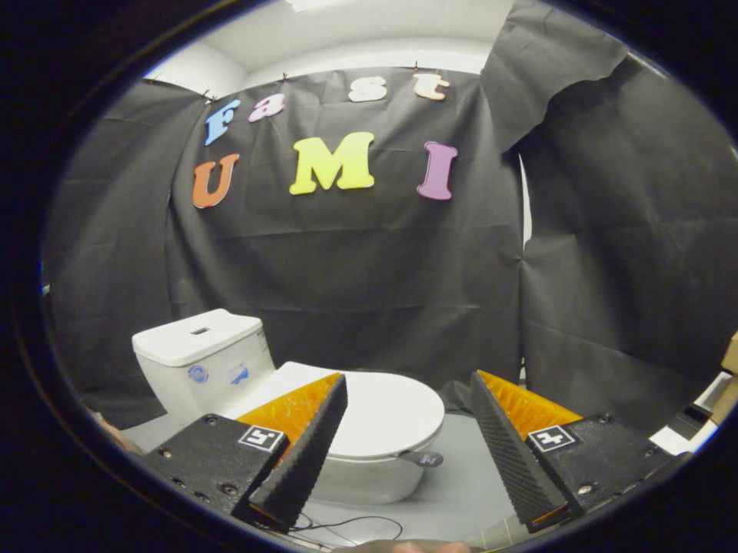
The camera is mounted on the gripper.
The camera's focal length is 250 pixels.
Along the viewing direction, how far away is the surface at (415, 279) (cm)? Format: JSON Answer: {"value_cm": 110}
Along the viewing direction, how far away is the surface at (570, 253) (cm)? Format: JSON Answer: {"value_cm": 60}
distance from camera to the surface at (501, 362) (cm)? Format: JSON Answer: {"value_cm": 93}
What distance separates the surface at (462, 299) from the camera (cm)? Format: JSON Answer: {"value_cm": 106}
